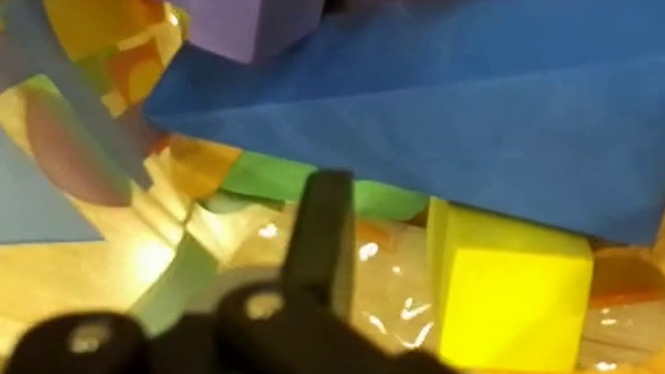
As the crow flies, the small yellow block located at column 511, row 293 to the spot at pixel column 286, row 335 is 147 mm.
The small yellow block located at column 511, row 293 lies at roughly 248 mm from the camera.
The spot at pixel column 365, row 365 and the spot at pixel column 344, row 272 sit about 38 mm from each other.
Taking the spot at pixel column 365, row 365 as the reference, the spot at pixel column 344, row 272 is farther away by 38 mm.
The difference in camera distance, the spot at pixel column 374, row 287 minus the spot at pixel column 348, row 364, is 191 mm.
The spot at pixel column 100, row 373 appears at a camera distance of 105 mm.
